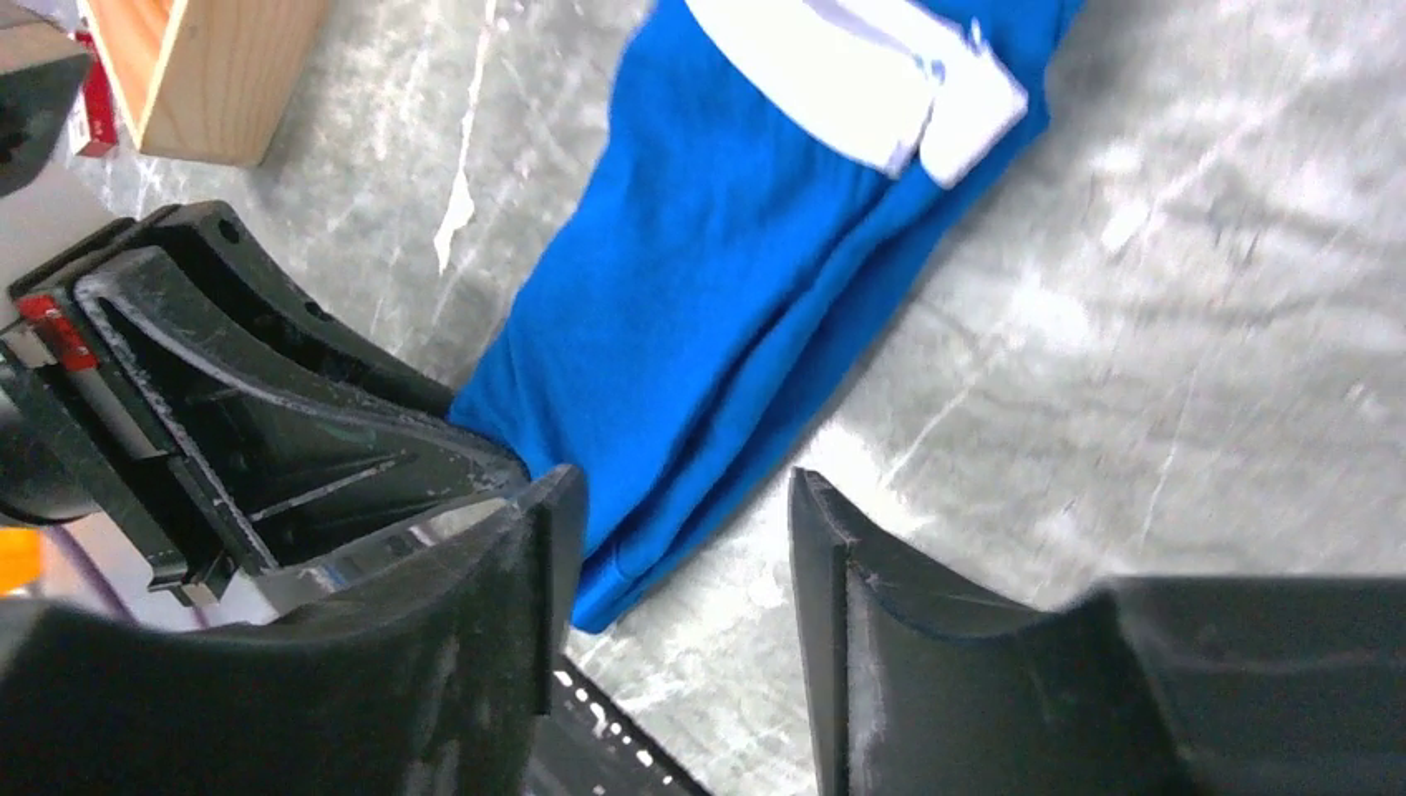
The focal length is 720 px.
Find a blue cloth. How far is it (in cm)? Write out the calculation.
Position in the image: (735, 257)
Endpoints: (609, 141), (867, 346)
Span in pixels = √((867 - 609)² + (346 - 141)²) = 330 px
Real span ≈ 8.8 cm
Depth = focal length × real span / span in pixels = 720 × 8.8 / 330 = 19.2 cm
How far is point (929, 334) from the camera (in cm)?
16.8
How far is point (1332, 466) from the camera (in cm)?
12.8
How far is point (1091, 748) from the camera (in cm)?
3.8
